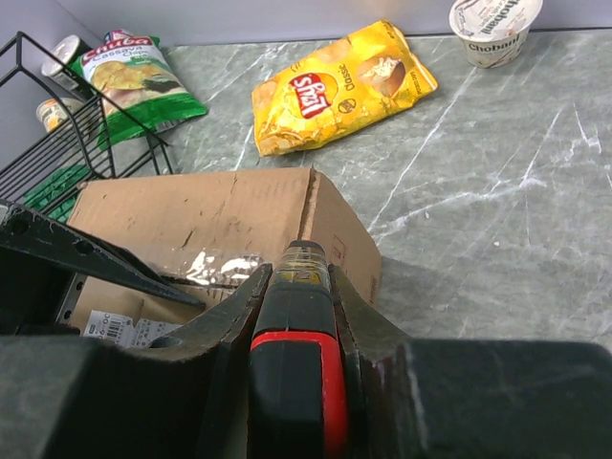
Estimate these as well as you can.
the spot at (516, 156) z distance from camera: 401 mm
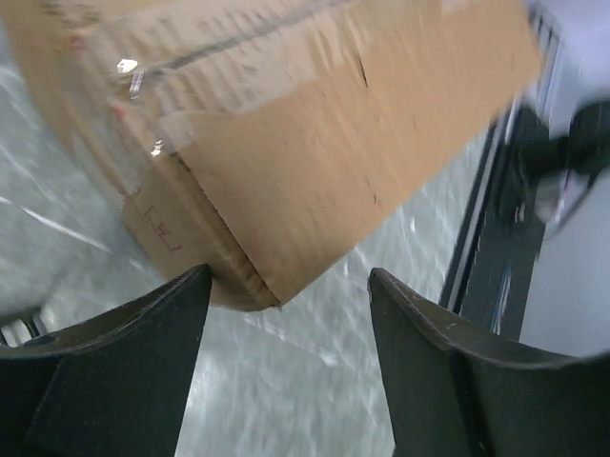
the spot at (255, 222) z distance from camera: 140 mm
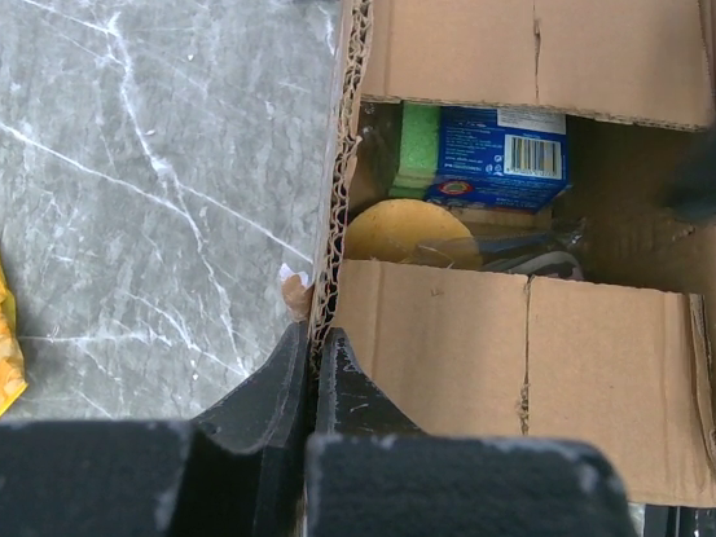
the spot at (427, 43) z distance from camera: 229 mm
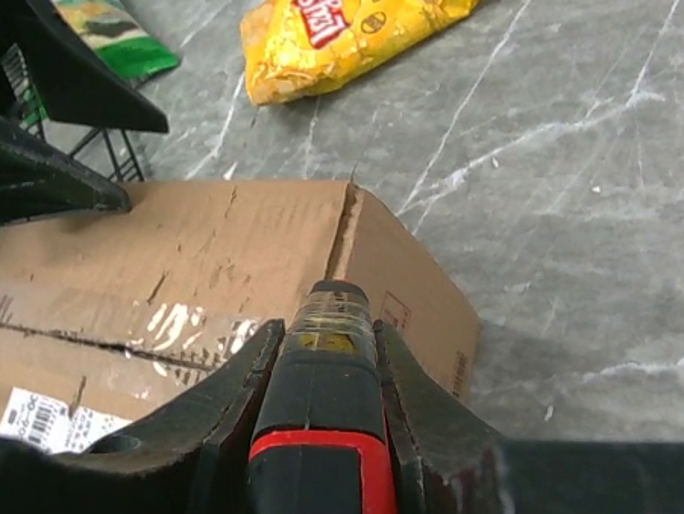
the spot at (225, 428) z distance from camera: 84 mm
